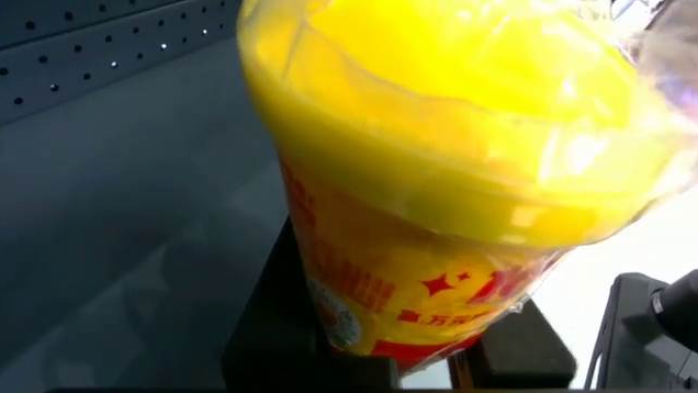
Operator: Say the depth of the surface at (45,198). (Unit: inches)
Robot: 9.0
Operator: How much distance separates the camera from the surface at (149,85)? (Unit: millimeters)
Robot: 321
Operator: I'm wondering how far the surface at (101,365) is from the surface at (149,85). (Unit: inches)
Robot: 9.4
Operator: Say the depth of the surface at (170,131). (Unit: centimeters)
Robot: 29.2
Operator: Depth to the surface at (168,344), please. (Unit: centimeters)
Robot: 19.8
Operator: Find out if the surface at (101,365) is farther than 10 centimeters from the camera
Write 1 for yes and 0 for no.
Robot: 1
